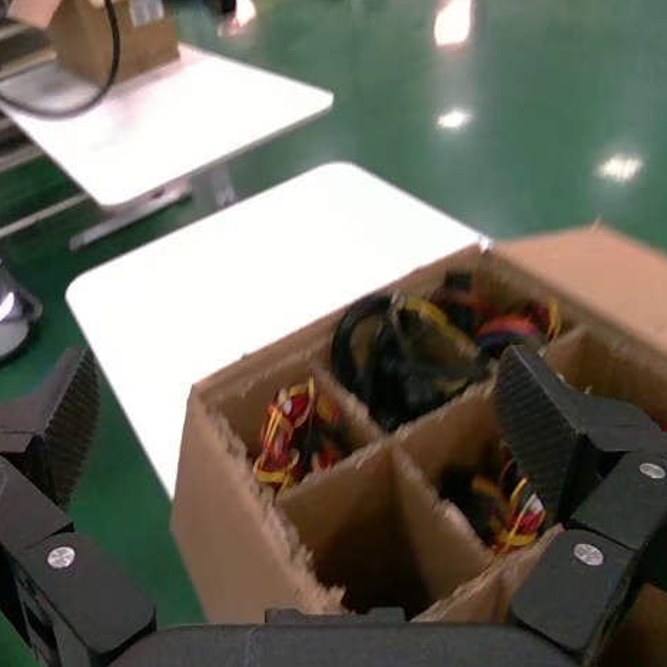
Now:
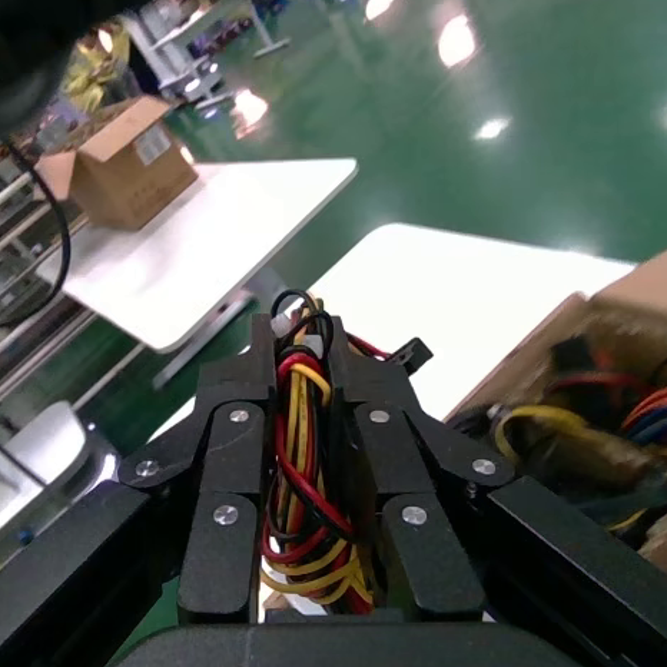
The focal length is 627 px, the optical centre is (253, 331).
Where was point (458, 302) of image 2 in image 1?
[381, 246]
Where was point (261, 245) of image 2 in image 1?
[225, 143]
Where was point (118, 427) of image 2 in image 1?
[24, 271]
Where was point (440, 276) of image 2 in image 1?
[373, 221]
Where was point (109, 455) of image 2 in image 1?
[11, 294]
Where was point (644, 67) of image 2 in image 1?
[598, 112]
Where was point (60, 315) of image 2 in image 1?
[0, 143]
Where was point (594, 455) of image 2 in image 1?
[450, 347]
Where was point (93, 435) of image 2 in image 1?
[0, 271]
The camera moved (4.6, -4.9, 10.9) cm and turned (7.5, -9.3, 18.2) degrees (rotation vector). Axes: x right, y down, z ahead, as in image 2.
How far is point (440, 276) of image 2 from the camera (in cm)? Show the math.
In image 1: (373, 221)
Lens distortion: small
With the camera's turn undone = (373, 221) rotated by (-7.5, 9.3, -18.2) degrees = (449, 251)
Disparity in y = 251 - 276 = -25 px
Pixels from centre = 251 - 331 = -80 px
Depth = (focal length * move down - pixels from centre * move ahead) / disparity = (627 * (-4.9) - (-80) * 10.9) / (-25) = (-3072.3 - (-872)) / (-25) = -2200.3 / (-25) = 88.0 cm
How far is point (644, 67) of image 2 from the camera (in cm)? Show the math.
In image 1: (598, 112)
Lens distortion: small
With the camera's turn undone = (598, 112) rotated by (-7.5, 9.3, -18.2) degrees = (640, 67)
Disparity in x = 640 - 644 = -4 px, too small to triangulate
Estimated depth ~ 215.0 cm
